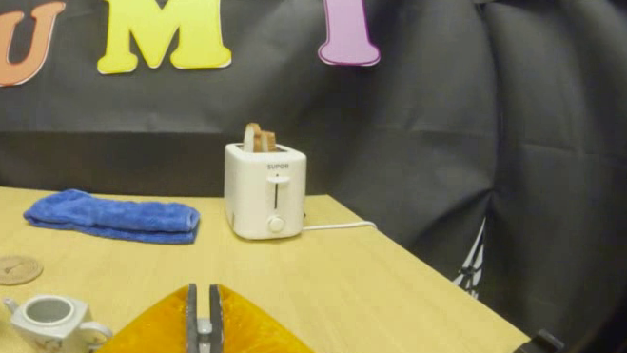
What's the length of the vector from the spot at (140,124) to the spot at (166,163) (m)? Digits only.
0.130

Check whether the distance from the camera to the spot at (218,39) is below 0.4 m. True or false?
false

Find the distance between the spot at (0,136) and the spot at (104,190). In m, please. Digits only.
0.415

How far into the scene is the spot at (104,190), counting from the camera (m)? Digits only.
0.646

